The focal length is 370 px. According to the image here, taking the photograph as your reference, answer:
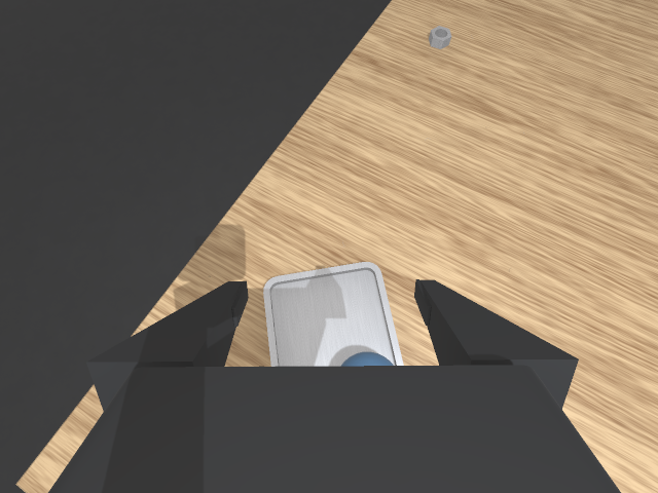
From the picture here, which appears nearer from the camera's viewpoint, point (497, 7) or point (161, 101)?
point (497, 7)

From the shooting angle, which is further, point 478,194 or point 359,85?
point 359,85

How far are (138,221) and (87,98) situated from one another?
0.641 metres

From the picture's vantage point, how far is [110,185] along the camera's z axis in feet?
4.377

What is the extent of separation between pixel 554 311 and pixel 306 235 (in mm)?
263

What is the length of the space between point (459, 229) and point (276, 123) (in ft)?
3.878

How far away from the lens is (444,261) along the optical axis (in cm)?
38.9

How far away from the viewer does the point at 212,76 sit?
1534mm

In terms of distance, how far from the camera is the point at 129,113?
4.796 ft

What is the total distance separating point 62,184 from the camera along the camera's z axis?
1.338 m

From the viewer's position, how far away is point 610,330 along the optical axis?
1.183 ft

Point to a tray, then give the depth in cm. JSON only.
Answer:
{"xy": [329, 316], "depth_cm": 36.5}

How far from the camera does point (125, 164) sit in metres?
1.368

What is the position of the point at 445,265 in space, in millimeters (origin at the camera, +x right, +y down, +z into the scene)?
(123, 20, 388)

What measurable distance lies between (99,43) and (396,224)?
6.019ft

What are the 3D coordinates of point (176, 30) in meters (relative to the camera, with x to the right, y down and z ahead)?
(-0.679, -0.962, 1.642)

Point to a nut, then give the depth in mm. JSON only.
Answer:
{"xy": [439, 37], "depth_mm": 499}

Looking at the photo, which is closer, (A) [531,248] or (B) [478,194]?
(A) [531,248]

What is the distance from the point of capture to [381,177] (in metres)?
0.430
